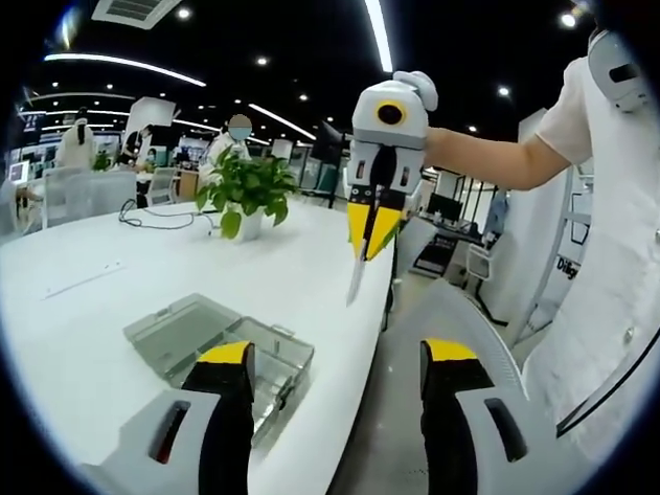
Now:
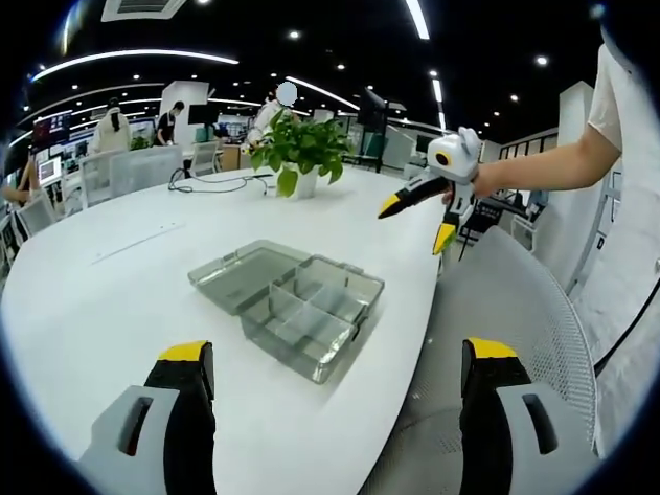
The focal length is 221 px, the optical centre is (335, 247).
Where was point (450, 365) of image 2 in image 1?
[387, 430]
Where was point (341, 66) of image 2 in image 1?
[303, 97]
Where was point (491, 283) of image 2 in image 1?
hidden
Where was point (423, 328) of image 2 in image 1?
[359, 390]
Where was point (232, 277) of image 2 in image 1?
[166, 335]
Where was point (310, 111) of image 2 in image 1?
[270, 140]
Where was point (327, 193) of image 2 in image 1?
[273, 234]
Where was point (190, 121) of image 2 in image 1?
[153, 143]
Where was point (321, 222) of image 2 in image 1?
[262, 269]
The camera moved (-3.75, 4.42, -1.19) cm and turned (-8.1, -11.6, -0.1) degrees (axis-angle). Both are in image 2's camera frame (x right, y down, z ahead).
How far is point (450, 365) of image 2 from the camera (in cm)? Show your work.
Match in image 1: (387, 430)
Lens distortion: too large to triangulate
Depth by eye ≈ 20.7 cm
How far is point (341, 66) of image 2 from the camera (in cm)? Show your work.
Match in image 1: (303, 97)
Lens distortion: too large to triangulate
Depth by eye ≈ 340.8 cm
